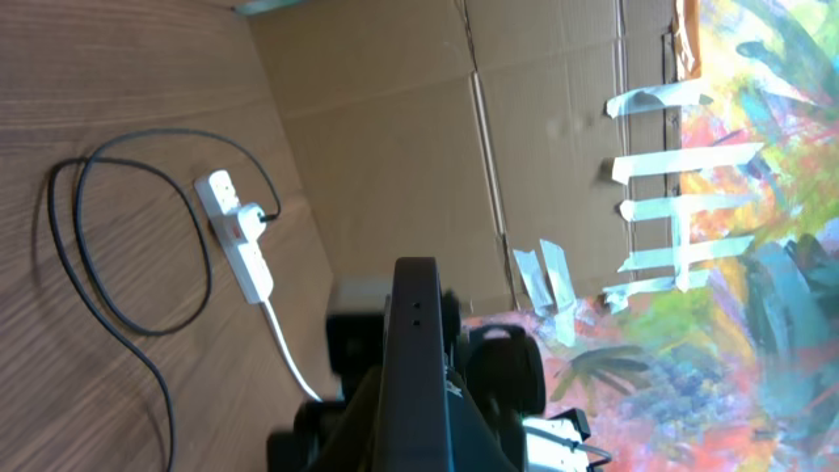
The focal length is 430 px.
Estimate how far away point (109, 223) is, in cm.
43.3
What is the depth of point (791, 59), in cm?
87.1
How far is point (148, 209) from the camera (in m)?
0.491
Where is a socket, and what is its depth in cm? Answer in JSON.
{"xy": [214, 185], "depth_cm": 59.0}
